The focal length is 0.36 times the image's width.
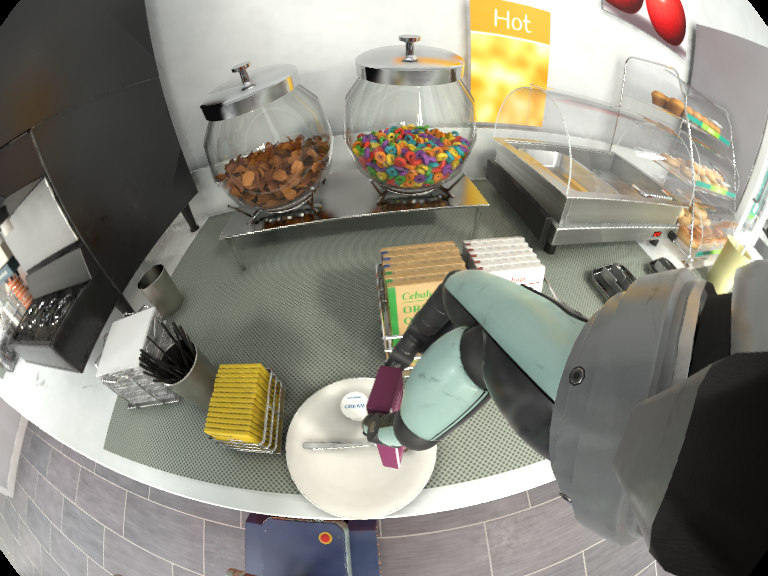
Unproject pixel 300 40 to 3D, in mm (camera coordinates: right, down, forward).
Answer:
(-202, -598, 467)

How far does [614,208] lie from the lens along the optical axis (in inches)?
15.89

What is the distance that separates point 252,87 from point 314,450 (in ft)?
1.578

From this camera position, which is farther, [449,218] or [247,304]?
[449,218]

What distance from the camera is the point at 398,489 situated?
0.247m

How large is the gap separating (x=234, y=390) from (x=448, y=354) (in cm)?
28.5

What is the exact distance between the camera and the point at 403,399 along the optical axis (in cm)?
10.4

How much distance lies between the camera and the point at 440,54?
1.019ft

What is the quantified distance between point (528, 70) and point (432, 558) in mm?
1653

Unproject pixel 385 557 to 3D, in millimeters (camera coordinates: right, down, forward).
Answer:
(6, 1052, 732)

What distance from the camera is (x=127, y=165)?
0.371 meters

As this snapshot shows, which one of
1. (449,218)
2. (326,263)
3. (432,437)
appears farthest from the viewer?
(449,218)

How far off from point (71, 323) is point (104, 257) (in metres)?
0.144

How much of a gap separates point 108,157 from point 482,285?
2.178 ft

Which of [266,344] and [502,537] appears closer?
[266,344]

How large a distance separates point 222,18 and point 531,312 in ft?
2.821

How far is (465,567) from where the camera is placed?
66.5cm

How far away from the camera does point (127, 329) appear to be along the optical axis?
31.7 cm

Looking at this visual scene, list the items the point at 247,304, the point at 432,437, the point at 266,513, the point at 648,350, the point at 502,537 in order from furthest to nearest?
the point at 502,537 → the point at 247,304 → the point at 266,513 → the point at 432,437 → the point at 648,350

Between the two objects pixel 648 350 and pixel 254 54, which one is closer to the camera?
pixel 648 350

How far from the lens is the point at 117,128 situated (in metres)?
0.317

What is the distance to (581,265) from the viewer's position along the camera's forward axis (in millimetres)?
473

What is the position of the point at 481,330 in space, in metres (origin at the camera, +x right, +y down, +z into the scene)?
(0.032, 0.014, 0.087)
